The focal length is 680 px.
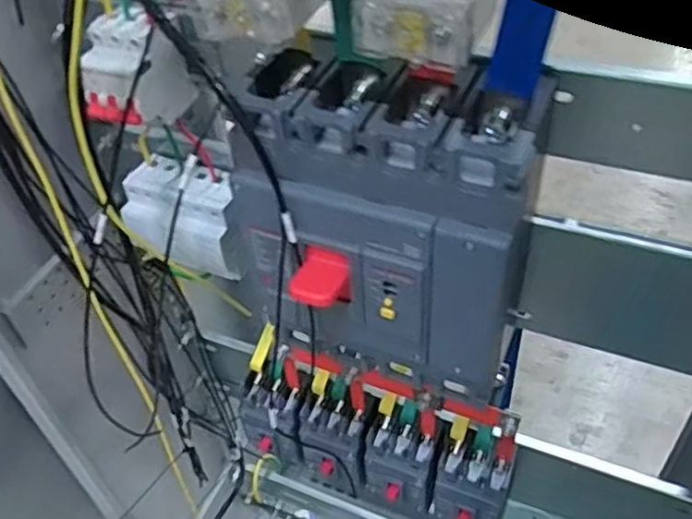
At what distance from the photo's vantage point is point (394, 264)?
457mm

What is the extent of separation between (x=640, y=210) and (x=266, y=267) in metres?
1.681

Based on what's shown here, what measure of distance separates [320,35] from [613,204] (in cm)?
170.7

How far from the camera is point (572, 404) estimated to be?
4.803ft

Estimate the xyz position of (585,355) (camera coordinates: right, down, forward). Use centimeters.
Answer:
(55.7, 22.3, 159.0)

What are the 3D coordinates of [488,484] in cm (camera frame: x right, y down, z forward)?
(14.9, 23.6, 71.7)

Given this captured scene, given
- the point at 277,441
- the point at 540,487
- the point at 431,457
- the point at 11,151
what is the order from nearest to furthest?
the point at 11,151 < the point at 431,457 < the point at 277,441 < the point at 540,487

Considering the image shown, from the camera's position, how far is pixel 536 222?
52.3 cm

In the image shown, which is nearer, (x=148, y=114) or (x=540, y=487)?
(x=148, y=114)

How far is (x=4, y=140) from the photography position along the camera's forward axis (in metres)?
0.559

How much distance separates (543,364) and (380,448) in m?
0.869

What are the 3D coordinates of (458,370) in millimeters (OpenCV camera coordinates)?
(84, 83, 511)

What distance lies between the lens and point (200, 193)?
615mm

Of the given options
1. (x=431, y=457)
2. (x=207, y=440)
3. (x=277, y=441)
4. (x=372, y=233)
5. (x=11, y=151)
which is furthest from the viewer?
(x=207, y=440)

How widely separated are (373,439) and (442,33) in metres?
0.520

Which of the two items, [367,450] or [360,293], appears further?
[367,450]

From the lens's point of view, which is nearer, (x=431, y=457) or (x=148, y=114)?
(x=148, y=114)

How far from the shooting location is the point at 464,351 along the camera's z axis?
50.0cm

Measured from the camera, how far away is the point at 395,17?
0.362m

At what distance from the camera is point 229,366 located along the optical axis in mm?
916

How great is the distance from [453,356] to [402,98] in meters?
0.191

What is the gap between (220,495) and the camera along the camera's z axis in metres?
1.135

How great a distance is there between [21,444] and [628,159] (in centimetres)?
79.4
